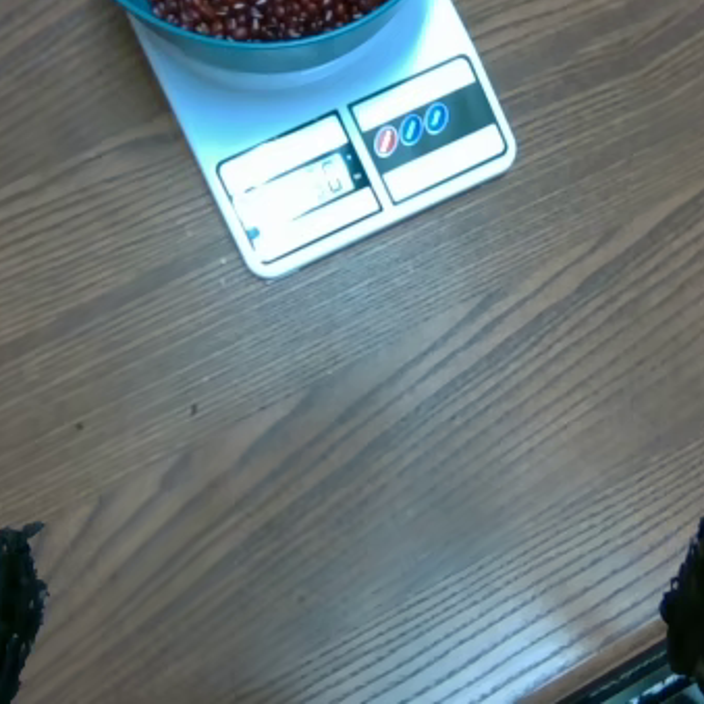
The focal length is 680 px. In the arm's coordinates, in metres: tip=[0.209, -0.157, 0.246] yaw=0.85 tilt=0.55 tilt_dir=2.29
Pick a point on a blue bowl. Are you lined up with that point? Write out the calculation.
Blue bowl: at (268, 52)
Where the gripper would land: (328, 440)
Error right in the image ≈ -0.027 m
Error up in the image ≈ 0.155 m
Image right, in the arm's axes = (cos(yaw), sin(yaw)) = (cos(0.85), sin(0.85)) = (0.660, 0.751)
Image up, in the arm's axes = (-sin(yaw), cos(yaw)) = (-0.751, 0.660)
Move = error right · image right + error up · image up = -0.027 · (0.660, 0.751) + 0.155 · (-0.751, 0.660) = (-0.134, 0.082) m
New position = tip + move = (0.209, -0.157) + (-0.134, 0.082) = (0.075, -0.075) m
Distance to move = √((-0.134)² + 0.082²) = 0.157 m
Lined up (within 0.02 m)? 0.157 ≥ 0.02, so no
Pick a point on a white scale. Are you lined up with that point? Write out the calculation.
White scale: at (337, 144)
Where the gripper would land: (328, 440)
Error right in the image ≈ 0.003 m
Error up in the image ≈ 0.149 m
Image right, in the arm's axes = (cos(yaw), sin(yaw)) = (cos(0.85), sin(0.85)) = (0.660, 0.751)
Image up, in the arm's axes = (-sin(yaw), cos(yaw)) = (-0.751, 0.660)
Move = error right · image right + error up · image up = 0.003 · (0.660, 0.751) + 0.149 · (-0.751, 0.660) = (-0.110, 0.101) m
New position = tip + move = (0.209, -0.157) + (-0.110, 0.101) = (0.099, -0.056) m
Distance to move = √((-0.110)² + 0.101²) = 0.149 m
Lined up (within 0.02 m)? 0.149 ≥ 0.02, so no
